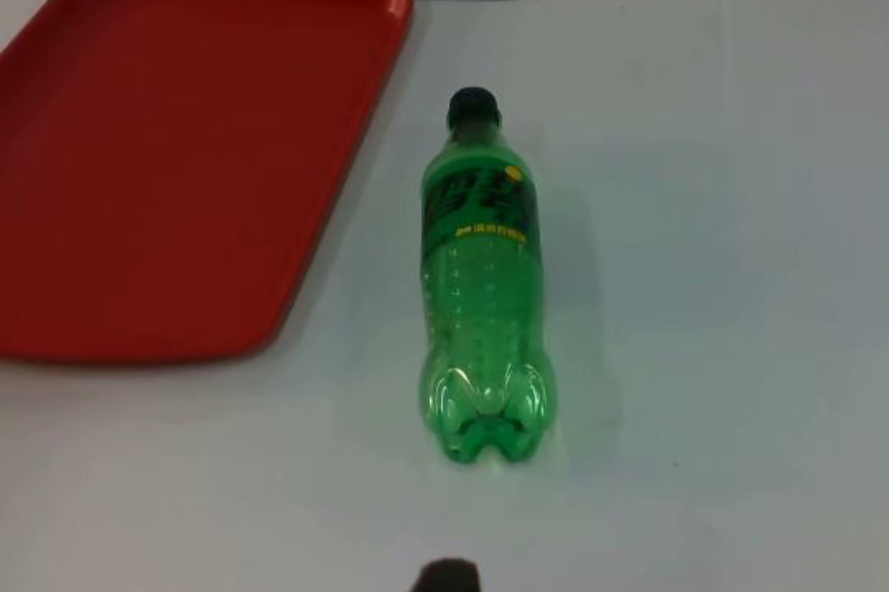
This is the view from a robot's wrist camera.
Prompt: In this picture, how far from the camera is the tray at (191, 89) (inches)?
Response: Approximately 25.7 inches.

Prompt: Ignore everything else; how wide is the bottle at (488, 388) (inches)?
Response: Approximately 2.3 inches.

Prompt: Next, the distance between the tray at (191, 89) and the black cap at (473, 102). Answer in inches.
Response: Approximately 8.0 inches.

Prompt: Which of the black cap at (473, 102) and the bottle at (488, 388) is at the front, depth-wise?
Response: The bottle.

